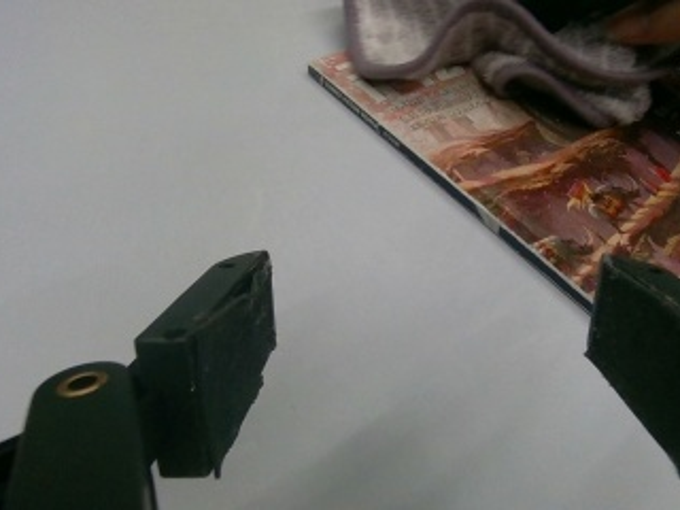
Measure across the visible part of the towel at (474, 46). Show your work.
Real size ≈ 15.9 cm
Opposite edges: (347, 20), (649, 83)
Apparent size = √((649 - 347)² + (83 - 20)²) = 309 px
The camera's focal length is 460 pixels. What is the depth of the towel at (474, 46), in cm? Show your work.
Distance = focal length × real size / apparent size = 460 × 15.9 / 309 = 23.7 cm
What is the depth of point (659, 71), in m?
0.21
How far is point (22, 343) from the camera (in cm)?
13.5
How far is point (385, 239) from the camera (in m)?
0.17
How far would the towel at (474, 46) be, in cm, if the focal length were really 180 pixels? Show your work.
Distance = focal length × real size / apparent size = 180 × 15.9 / 309 = 9.3 cm
